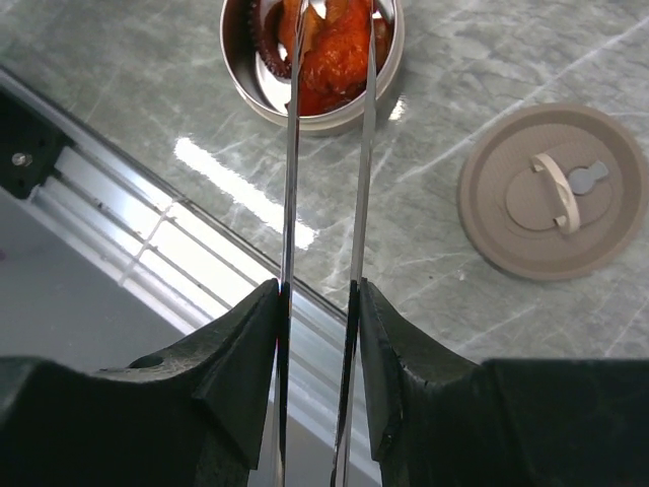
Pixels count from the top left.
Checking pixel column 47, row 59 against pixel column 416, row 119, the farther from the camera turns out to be pixel column 47, row 59.
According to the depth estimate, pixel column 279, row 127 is thirty centimetres from the camera.
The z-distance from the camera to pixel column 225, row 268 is thirty-two centimetres.
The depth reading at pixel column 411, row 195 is twenty-nine centimetres.
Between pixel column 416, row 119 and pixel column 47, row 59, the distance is thirty-one centimetres.
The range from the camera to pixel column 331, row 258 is thirty centimetres.
